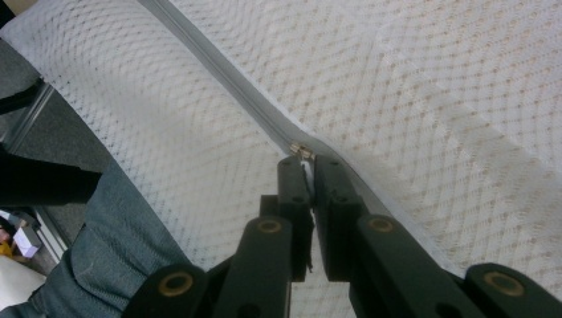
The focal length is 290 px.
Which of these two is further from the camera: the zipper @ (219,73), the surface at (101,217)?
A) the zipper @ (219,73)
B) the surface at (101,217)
B
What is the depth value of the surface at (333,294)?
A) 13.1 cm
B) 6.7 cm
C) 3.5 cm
A
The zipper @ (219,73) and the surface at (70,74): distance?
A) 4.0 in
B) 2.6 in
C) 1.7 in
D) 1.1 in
A
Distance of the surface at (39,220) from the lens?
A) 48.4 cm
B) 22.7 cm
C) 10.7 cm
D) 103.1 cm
D
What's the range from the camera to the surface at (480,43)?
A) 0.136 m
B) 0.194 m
A
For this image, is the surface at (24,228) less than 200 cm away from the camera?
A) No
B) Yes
B
